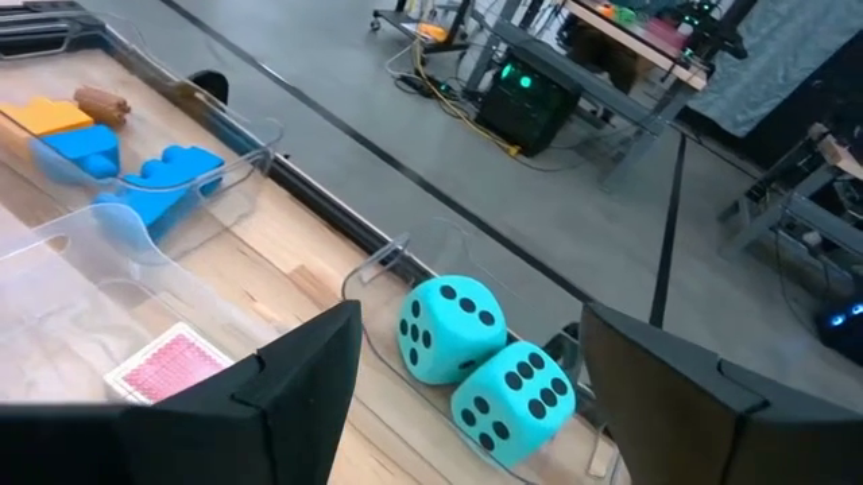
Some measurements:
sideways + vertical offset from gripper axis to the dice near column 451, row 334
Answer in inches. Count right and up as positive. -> 0.3, -6.1
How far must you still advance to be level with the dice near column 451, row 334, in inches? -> 9.4
